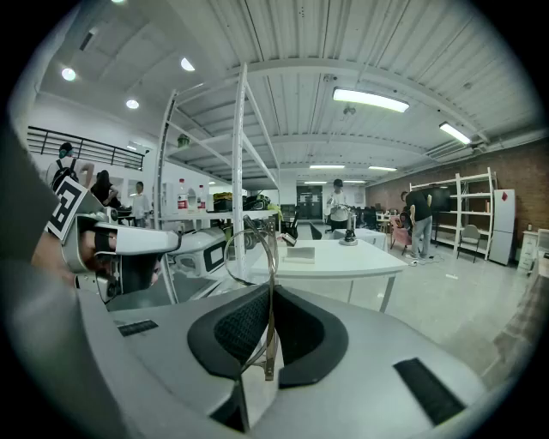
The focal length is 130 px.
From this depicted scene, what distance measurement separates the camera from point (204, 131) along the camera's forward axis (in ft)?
3.462

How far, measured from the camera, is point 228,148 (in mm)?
702

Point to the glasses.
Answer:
(271, 329)

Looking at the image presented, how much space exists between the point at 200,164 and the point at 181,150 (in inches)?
11.69

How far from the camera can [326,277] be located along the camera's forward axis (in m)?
0.518

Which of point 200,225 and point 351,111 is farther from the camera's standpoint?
point 200,225

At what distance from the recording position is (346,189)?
4.456 metres

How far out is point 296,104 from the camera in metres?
1.760

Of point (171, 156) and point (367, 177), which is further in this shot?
point (367, 177)

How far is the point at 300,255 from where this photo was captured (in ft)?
2.247

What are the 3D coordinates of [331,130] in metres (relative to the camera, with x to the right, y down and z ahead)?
(1.292, -2.029, 2.482)

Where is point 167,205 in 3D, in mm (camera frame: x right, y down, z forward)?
(-3435, -448, 3435)

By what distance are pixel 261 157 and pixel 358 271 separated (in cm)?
184.7

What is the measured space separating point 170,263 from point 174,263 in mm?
44

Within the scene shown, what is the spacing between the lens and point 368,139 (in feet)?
8.224

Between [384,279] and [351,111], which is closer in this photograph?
[384,279]

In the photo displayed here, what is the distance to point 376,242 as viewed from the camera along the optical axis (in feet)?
5.137

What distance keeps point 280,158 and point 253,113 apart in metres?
3.512
